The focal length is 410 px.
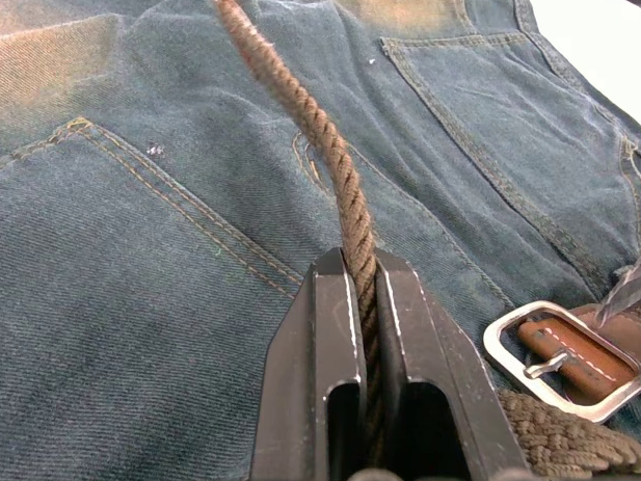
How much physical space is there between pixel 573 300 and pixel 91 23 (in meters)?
0.267

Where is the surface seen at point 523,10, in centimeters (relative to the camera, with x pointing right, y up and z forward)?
(17.5, 19.9, 34.6)

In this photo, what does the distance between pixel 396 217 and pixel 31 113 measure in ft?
0.525

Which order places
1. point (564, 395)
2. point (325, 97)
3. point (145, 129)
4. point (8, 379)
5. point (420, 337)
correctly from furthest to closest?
point (325, 97) → point (145, 129) → point (564, 395) → point (8, 379) → point (420, 337)

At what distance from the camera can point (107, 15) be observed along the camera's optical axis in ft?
0.677

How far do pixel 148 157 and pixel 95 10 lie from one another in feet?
0.349

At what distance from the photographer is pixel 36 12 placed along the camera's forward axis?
203 mm

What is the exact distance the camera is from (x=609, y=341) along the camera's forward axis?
5.80 inches

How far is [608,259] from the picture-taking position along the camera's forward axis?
20.5cm

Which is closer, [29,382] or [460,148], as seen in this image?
[29,382]

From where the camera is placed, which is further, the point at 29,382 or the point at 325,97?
the point at 325,97

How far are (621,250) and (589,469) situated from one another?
0.557 ft

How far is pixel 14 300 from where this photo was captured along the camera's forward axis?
12.6 cm

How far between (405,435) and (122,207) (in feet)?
0.436

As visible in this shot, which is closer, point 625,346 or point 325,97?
point 625,346

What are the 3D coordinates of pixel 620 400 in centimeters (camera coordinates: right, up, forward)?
(9.7, -5.1, 13.0)

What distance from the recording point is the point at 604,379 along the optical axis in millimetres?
136

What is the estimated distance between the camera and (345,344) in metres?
0.063

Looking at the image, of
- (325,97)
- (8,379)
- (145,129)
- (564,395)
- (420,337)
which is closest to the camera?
(420,337)

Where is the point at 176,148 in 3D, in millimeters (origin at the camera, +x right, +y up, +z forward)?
(-62, 40, 174)

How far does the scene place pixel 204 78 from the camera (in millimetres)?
200

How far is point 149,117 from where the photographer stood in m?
0.181
